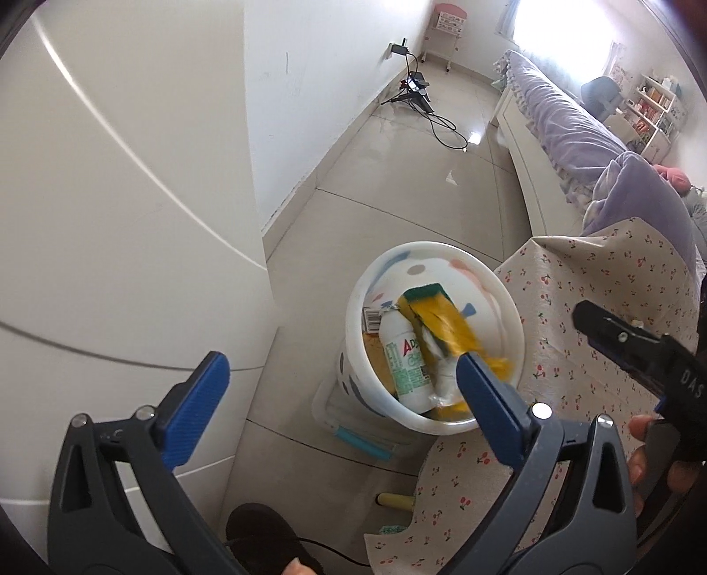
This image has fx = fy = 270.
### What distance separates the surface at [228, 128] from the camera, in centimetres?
I'd estimate 14.6 cm.

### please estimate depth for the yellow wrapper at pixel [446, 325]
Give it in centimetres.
Approximately 25.2 cm.

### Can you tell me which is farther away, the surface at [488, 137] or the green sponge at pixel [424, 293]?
The surface at [488, 137] is the farther one.

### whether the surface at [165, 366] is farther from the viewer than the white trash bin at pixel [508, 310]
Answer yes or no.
no

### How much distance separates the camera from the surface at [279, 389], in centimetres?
Maybe 45.8 cm.

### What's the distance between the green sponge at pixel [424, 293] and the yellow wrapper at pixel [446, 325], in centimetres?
Looks like 4.7 cm.

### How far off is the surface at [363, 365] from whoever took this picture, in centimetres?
Roughly 19.7 cm.

